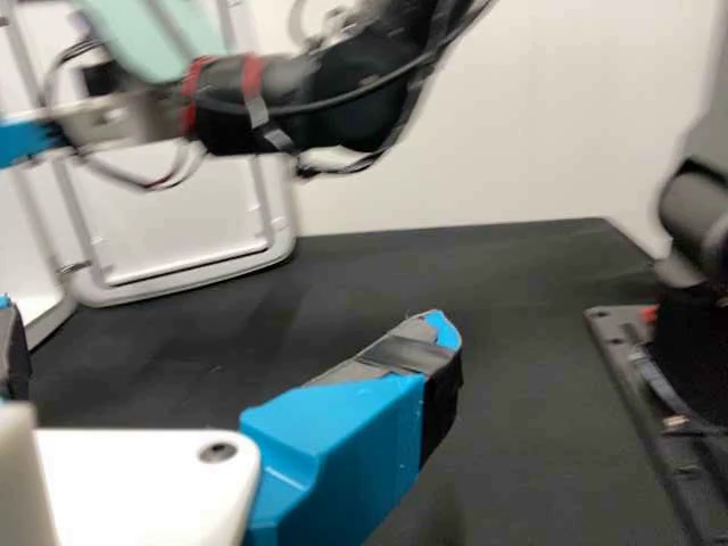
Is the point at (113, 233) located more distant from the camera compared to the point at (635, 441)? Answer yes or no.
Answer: yes
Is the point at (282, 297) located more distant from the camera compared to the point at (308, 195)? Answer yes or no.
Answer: no
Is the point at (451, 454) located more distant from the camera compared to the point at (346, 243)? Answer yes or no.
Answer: no
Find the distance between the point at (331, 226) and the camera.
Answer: 765 mm
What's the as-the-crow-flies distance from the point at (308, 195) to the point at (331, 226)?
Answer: 58 mm
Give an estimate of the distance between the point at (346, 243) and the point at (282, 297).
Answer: 173 mm
